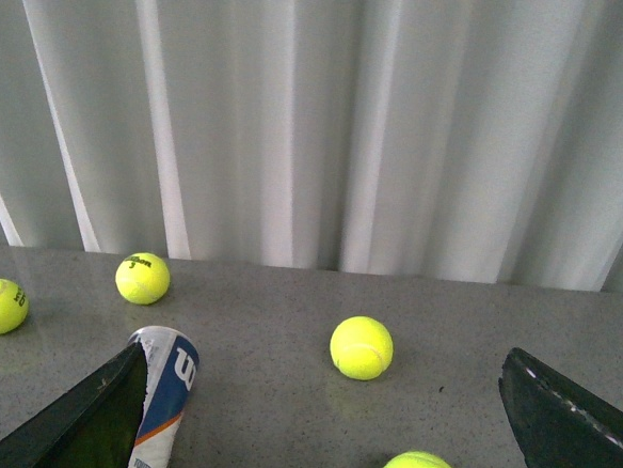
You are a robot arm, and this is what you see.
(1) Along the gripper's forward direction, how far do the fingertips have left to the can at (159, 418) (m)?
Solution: 0.162 meters
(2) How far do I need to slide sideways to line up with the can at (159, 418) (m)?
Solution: Left: 0.110 meters
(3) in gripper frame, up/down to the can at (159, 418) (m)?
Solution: Down: 0.218 meters
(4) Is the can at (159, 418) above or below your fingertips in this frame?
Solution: Below
